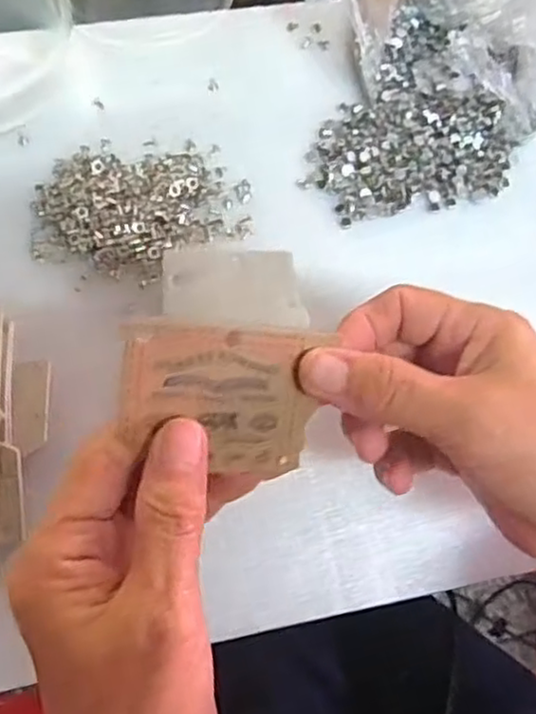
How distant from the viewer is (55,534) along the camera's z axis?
224 mm

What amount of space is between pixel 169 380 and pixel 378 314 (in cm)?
8.6

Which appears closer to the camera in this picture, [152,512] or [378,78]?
[152,512]

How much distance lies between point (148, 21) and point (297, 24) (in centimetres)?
9.5

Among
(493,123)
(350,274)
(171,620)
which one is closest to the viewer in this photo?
(171,620)

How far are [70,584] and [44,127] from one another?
0.943 feet

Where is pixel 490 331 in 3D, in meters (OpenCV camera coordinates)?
(0.081, -0.009, 0.249)

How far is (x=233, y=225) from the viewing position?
0.381m

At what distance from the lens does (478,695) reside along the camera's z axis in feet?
1.382

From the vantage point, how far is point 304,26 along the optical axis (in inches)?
17.54

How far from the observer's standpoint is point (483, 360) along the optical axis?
0.246 metres

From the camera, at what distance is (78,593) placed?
0.216 meters

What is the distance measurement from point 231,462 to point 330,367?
0.050 m

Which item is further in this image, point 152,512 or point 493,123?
point 493,123

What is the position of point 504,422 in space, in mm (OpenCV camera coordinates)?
(78, 21, 227)

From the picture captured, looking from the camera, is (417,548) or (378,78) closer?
(417,548)

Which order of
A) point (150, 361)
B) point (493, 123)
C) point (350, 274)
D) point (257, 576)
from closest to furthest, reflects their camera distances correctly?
1. point (150, 361)
2. point (257, 576)
3. point (350, 274)
4. point (493, 123)

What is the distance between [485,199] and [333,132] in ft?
0.318

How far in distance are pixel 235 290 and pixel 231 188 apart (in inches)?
5.51

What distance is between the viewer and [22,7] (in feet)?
1.314

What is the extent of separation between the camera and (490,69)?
379mm

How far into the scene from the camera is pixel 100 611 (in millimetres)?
213

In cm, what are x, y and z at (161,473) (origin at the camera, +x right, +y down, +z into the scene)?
(-3.4, 3.8, 22.7)
